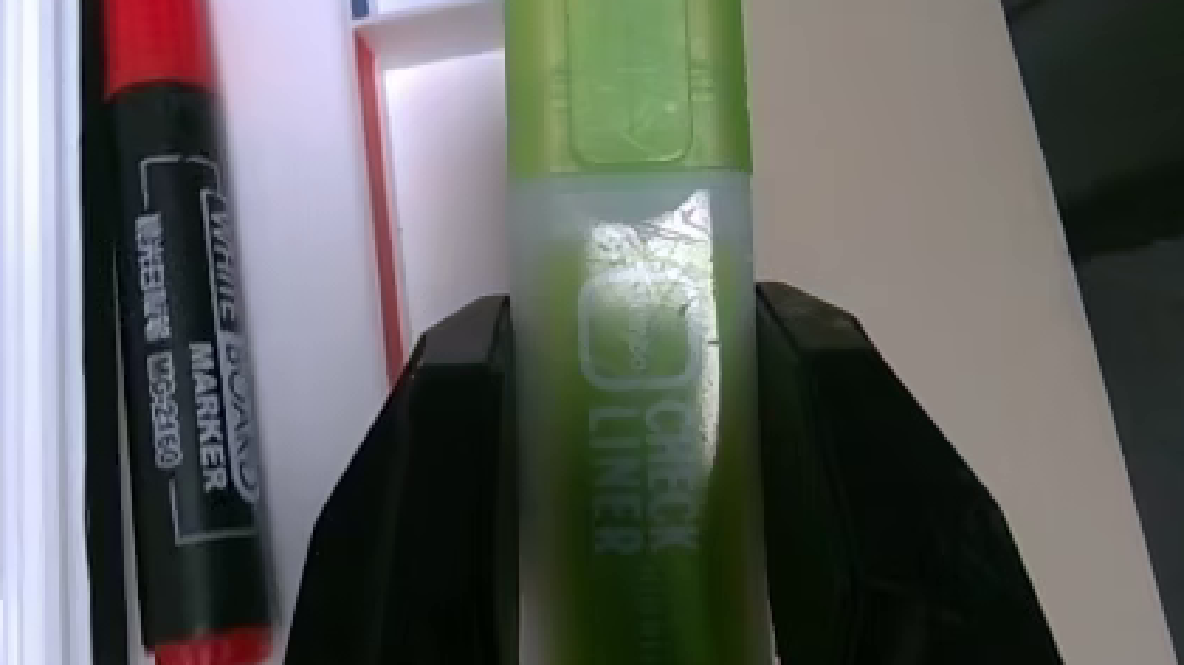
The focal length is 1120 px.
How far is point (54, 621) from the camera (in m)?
0.159
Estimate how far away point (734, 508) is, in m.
0.105
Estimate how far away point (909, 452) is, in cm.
9.0
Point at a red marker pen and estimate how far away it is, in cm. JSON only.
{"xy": [190, 412], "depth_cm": 16.5}
